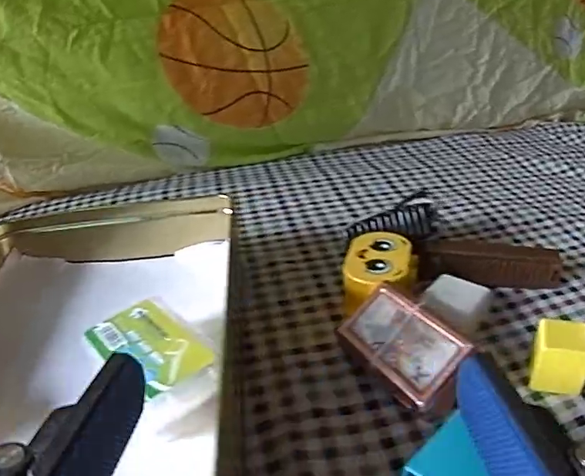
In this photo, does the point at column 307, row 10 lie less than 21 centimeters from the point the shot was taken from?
No
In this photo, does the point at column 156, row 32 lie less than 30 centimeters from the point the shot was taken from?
No
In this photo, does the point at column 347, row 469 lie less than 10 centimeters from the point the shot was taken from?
No
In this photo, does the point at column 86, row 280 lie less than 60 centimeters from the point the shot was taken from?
Yes
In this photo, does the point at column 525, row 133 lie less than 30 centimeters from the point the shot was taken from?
No
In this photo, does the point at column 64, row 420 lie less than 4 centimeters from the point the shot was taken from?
No
